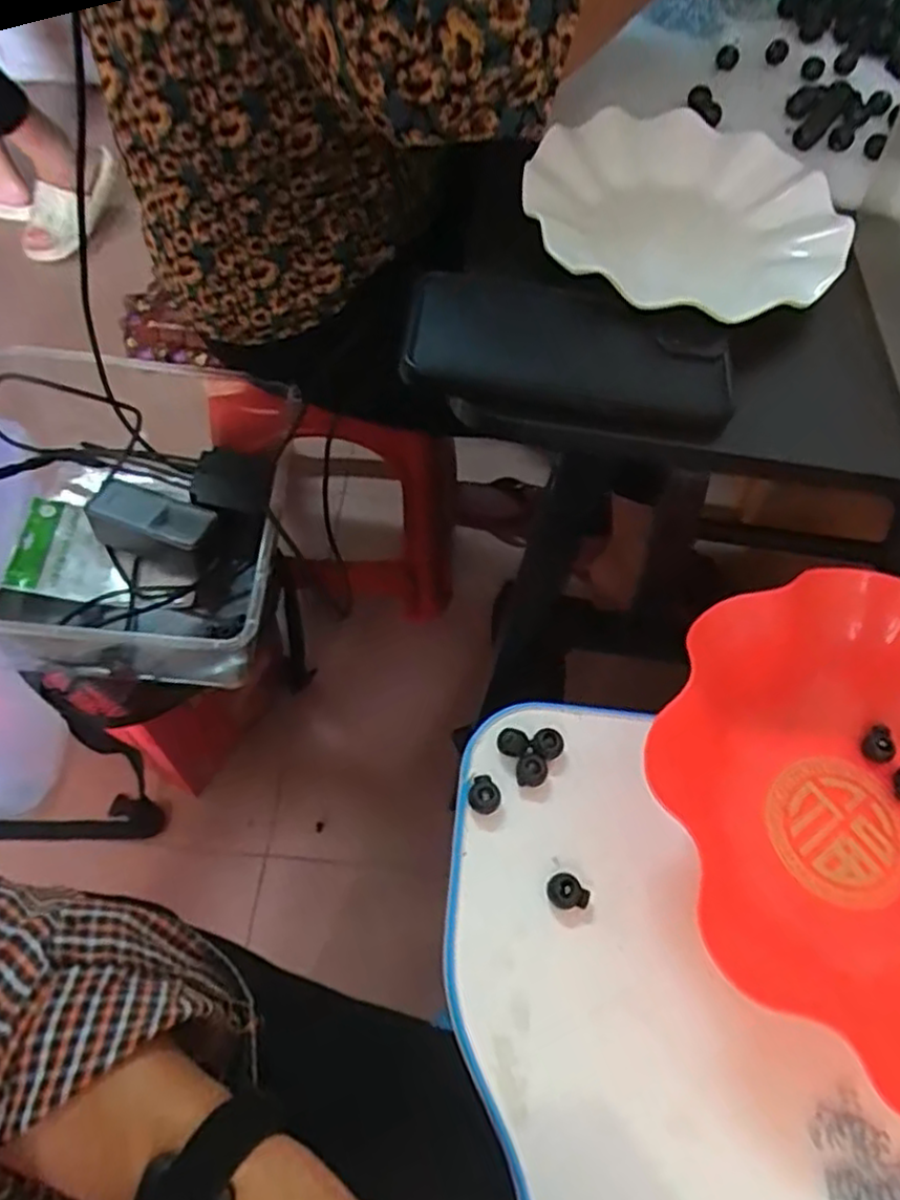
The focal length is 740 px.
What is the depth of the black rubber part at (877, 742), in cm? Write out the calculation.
Opposite edges: (877, 724), (877, 764)
Actual size ≈ 2.1 cm
Apparent size = 764 − 724 = 40 px
Depth = focal length × actual size ÷ apparent size = 740 × 2.1 ÷ 40 = 38.9 cm
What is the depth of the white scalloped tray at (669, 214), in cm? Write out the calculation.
Opposite edges: (526, 164), (844, 268)
Actual size ≈ 19.4 cm
Apparent size = √((844 − 526)² + (268 − 164)²) = 335 px
Depth = focal length × actual size ÷ apparent size = 740 × 19.4 ÷ 335 = 42.9 cm
